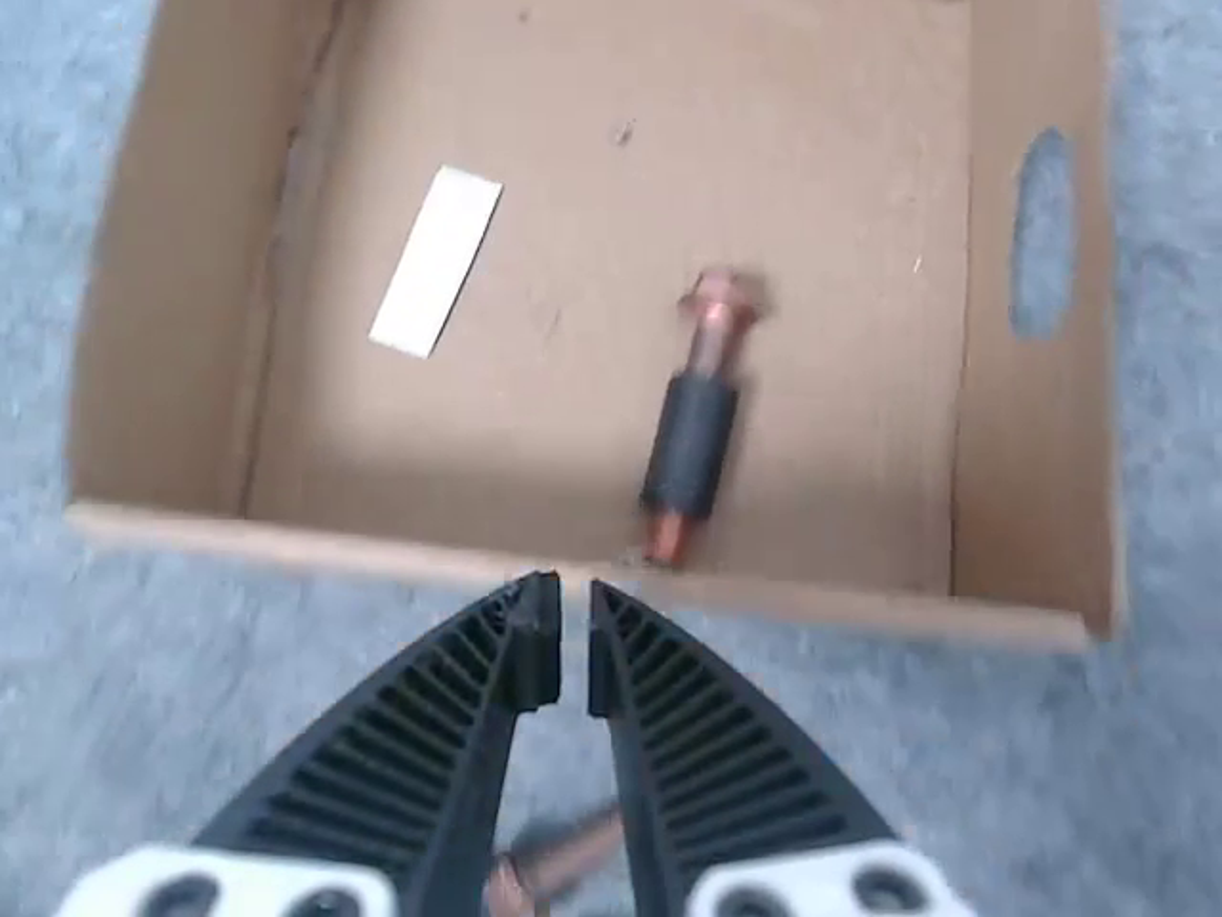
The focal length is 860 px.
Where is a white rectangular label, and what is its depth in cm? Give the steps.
Position in the image: (438, 287)
Endpoints: (397, 349), (473, 174)
Size in pixels = √((473 - 397)² + (349 - 174)²) = 191 px
Real size ≈ 5.3 cm
Distance from the camera = focal length · real size / size in pixels = 860 · 5.3 / 191 = 23.9 cm
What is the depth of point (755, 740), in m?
0.099
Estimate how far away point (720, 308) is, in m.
0.221
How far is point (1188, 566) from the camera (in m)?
0.218
